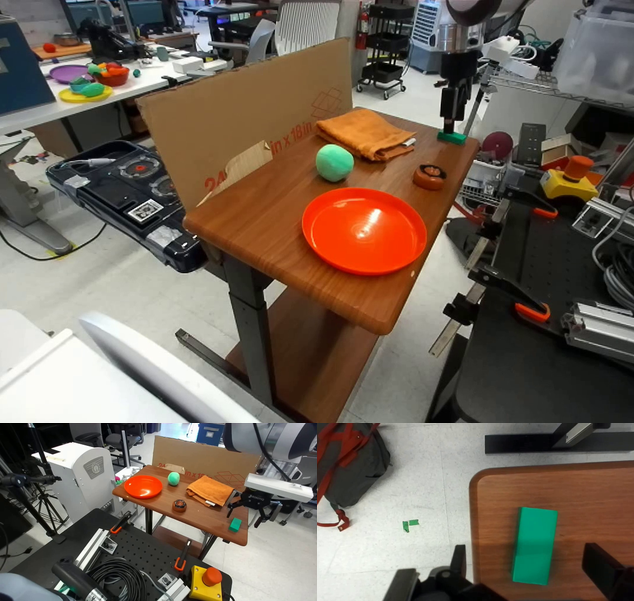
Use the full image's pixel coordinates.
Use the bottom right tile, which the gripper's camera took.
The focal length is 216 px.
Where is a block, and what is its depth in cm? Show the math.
Pixel: (535, 546)
Edge pixels: (529, 584), (538, 508)
Size in pixels = sqrt((538 - 529)^2 + (584 - 508)^2) = 77 px
Physical size: about 6.0 cm
Distance = focal length * physical size / size in pixels = 216 * 6.0 / 77 = 16.8 cm
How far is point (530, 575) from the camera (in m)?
0.170
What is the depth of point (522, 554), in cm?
16.8
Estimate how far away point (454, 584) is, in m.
0.106
